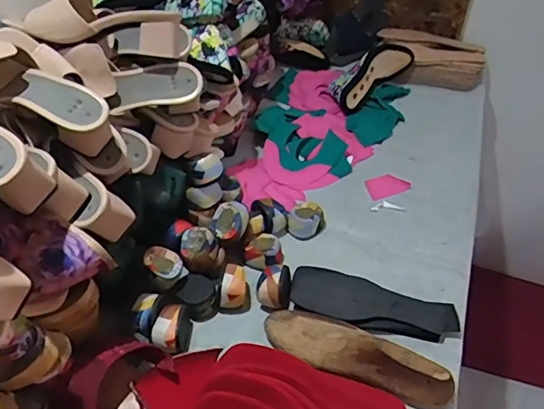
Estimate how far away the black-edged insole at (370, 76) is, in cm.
112.7
